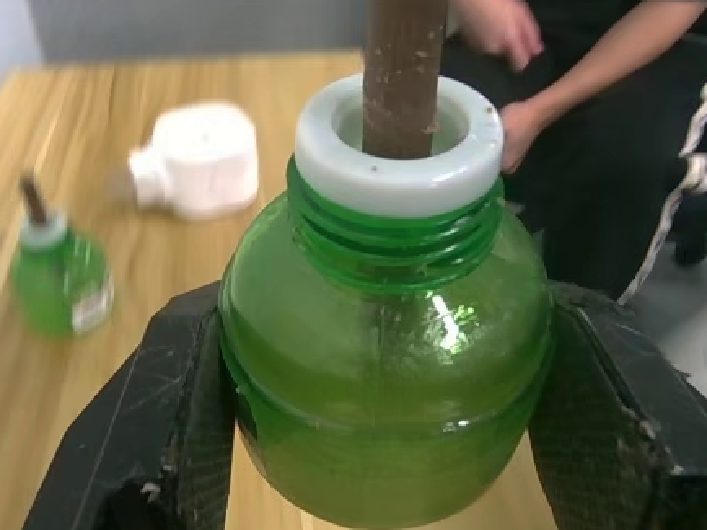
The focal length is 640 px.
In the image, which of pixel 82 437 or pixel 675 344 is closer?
pixel 82 437

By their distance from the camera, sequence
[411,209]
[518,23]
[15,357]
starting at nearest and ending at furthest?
[411,209]
[15,357]
[518,23]

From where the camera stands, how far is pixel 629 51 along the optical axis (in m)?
0.843

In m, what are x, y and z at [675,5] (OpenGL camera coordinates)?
(0.409, 0.330, -0.825)

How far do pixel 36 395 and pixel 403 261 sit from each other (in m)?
0.273

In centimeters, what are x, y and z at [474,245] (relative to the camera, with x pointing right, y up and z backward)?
(1.2, 0.2, -6.7)

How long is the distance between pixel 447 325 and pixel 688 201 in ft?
2.982

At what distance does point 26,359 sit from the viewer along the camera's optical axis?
0.984ft

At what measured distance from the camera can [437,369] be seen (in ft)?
0.228

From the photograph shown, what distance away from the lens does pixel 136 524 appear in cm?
6.0

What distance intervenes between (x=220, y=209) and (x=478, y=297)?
0.328 meters

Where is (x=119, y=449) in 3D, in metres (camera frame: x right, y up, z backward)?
(-0.022, -0.018, -0.061)

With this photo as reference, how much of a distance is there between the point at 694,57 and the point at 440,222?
3.122ft

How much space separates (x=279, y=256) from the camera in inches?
2.84

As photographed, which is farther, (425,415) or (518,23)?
(518,23)

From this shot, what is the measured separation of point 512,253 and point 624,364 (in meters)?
0.017

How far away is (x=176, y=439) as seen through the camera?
6.2cm

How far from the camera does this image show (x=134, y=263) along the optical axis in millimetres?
350

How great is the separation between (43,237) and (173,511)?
0.851 ft

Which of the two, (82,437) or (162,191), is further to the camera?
(162,191)

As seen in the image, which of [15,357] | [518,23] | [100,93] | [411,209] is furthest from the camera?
[518,23]

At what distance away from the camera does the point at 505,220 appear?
0.250ft

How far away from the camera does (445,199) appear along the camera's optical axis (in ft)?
0.201
